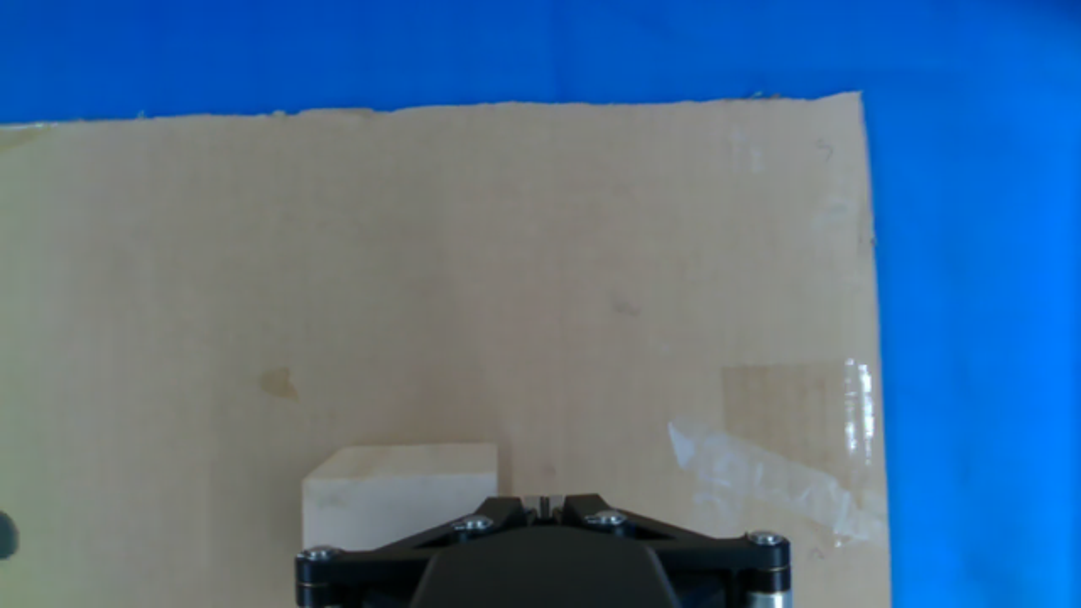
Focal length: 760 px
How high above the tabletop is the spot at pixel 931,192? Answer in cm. around 0.0 centimetres
